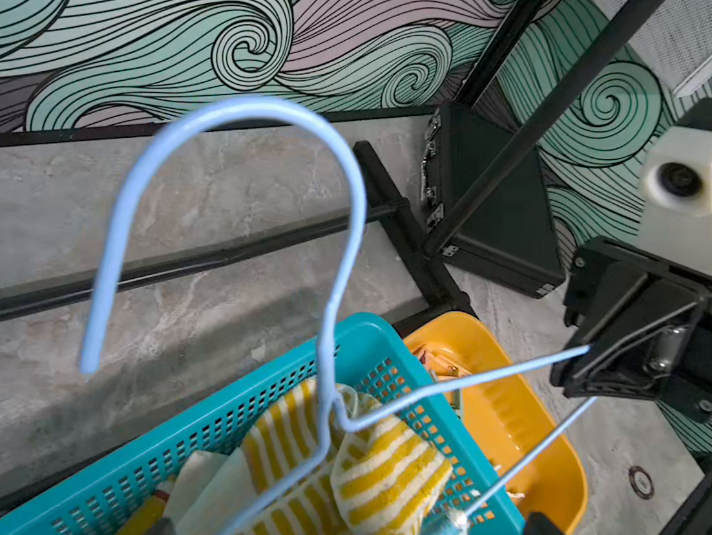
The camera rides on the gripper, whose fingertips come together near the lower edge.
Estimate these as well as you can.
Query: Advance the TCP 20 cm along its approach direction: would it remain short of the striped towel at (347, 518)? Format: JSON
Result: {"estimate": false}
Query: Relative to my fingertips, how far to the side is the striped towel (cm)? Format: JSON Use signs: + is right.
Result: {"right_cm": -0.2}
